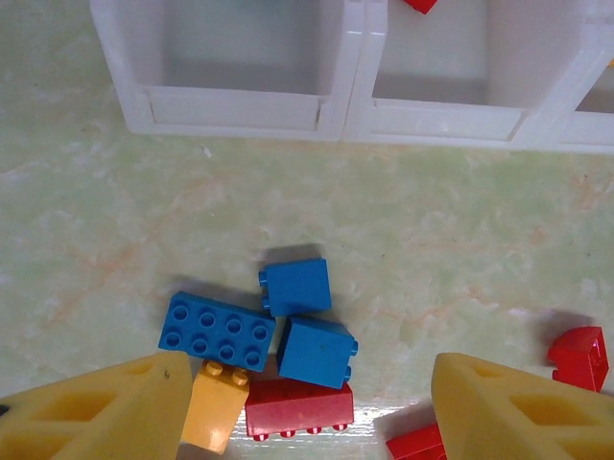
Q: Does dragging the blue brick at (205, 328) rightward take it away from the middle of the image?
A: No.
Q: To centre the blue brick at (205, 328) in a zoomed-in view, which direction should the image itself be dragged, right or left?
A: Right.
